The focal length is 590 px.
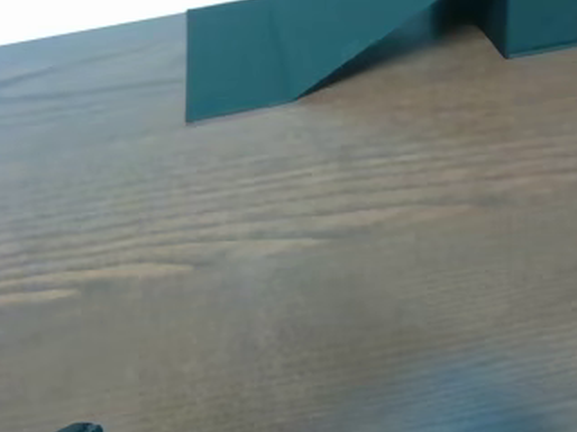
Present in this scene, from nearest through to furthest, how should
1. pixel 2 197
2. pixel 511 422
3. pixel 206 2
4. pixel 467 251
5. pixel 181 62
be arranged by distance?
1. pixel 511 422
2. pixel 467 251
3. pixel 2 197
4. pixel 181 62
5. pixel 206 2

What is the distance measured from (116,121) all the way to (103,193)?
0.284ft

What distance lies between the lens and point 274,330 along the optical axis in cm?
28.5

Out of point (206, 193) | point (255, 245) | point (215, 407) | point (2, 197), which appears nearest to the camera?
point (215, 407)

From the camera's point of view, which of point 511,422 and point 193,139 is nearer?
point 511,422

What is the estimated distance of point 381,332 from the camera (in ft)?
0.890

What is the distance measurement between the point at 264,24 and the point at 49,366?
36.0 cm

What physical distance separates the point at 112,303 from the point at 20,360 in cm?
4.9

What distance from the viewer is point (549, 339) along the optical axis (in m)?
0.249

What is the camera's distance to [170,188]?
0.386 m

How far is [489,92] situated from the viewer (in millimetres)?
401

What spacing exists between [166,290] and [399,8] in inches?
9.92

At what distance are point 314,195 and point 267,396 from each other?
5.31 inches

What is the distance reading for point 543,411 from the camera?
22.5cm

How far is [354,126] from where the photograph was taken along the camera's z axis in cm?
40.0

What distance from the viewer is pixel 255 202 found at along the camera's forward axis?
360mm

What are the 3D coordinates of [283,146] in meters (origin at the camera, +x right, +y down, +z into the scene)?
(-0.002, -0.046, 0.398)

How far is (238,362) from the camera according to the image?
0.903 ft

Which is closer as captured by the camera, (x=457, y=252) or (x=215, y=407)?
(x=215, y=407)

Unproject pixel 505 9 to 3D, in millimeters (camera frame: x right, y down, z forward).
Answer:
(157, -149, 412)

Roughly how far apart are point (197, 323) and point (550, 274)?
0.178m

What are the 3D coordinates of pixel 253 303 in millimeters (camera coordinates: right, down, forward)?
(-17, 45, 301)

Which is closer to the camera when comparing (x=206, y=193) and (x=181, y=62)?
(x=206, y=193)
